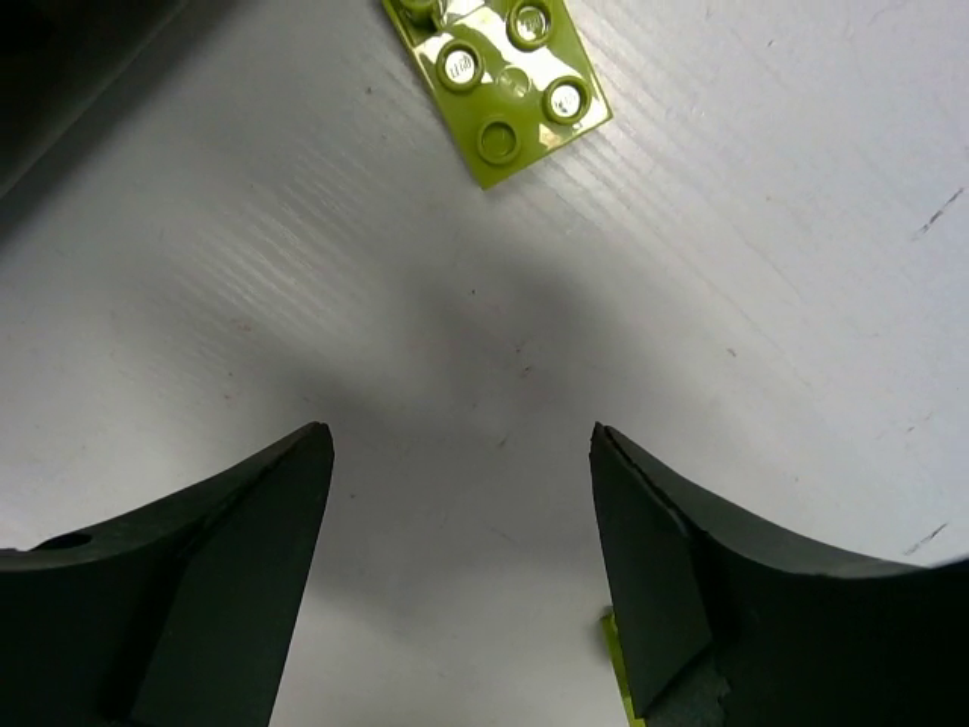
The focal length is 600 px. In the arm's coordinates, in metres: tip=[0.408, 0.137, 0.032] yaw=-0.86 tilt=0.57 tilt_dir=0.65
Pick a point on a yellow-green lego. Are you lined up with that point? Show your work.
Yellow-green lego: at (506, 68)
Spot straight below the gripper: (460, 411)
Error right in the image ≈ 0.011 m
Error up in the image ≈ 0.087 m
Image right, in the arm's axes = (cos(yaw), sin(yaw)) = (cos(-0.86), sin(-0.86)) = (0.652, -0.758)
Image up, in the arm's axes = (-sin(yaw), cos(yaw)) = (0.758, 0.652)
Move = error right · image right + error up · image up = 0.011 · (0.652, -0.758) + 0.087 · (0.758, 0.652) = (0.073, 0.048) m
Target = tip + move = (0.408, 0.137) + (0.073, 0.048) = (0.481, 0.185) m
Distance to move = √(0.073² + 0.048²) = 0.087 m
Lined up (within 0.02 m)? 0.087 ≥ 0.02, so no
